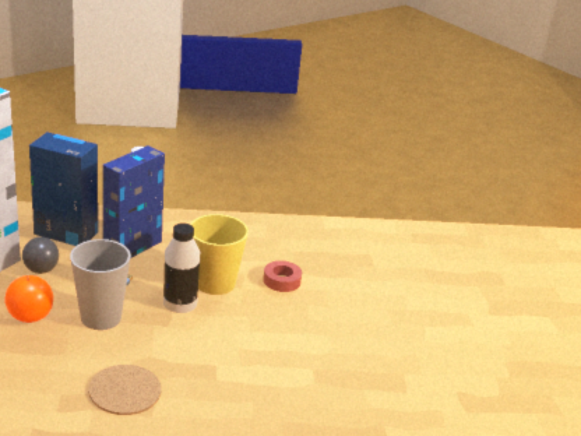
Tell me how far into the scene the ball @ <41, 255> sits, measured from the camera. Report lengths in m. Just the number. 1.36
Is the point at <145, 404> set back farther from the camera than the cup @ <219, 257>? No
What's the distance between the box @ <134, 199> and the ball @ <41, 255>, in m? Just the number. 0.17
